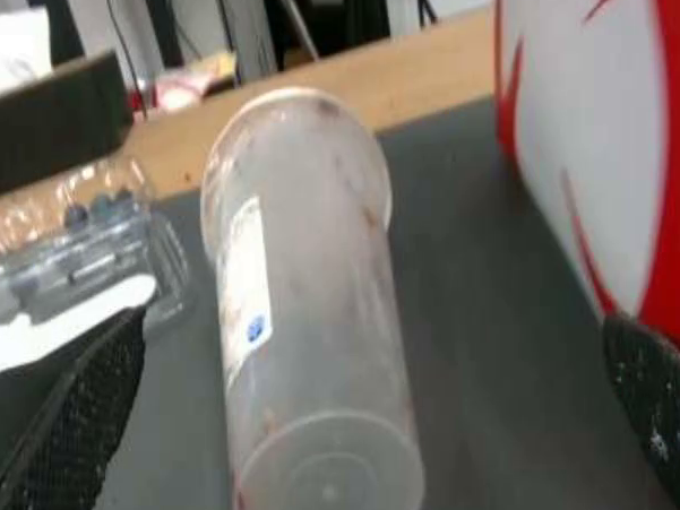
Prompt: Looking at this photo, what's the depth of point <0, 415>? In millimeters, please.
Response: approximately 83 millimeters

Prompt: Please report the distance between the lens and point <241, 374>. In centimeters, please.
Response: approximately 16.9 centimeters

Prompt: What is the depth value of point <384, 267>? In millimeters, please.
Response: approximately 207 millimeters

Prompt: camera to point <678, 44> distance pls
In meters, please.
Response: approximately 0.124 meters

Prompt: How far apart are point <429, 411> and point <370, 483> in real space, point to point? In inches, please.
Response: approximately 2.4 inches

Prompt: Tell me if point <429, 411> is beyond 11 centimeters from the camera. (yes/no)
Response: yes

